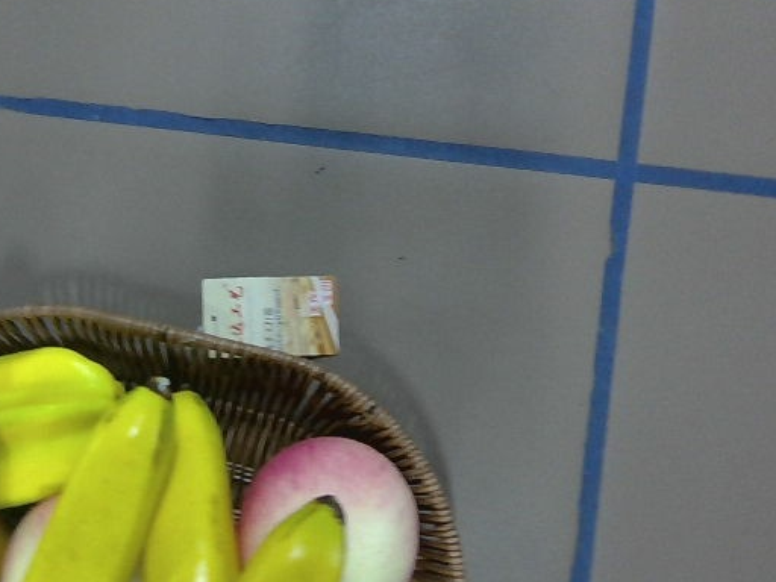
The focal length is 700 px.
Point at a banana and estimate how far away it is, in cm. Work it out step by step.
Location: (193, 550)
Opposite edges: (153, 523), (232, 523)
Apparent span = 232 − 153 = 79 px
True span ≈ 3.3 cm
Distance = focal length × true span / apparent span = 700 × 3.3 / 79 = 29.2 cm
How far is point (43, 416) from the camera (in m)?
0.316
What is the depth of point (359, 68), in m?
0.383
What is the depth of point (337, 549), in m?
0.260
